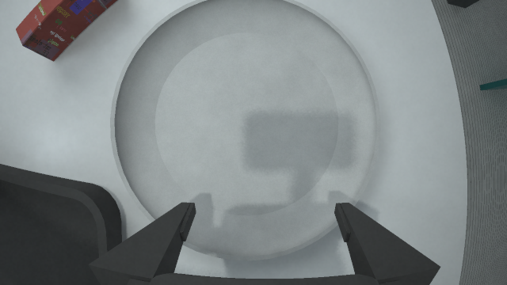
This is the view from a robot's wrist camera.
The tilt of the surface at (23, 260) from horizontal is 0 deg.
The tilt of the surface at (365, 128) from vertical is 58 deg.
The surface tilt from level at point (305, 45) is 16 deg.
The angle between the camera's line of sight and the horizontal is 84 deg.
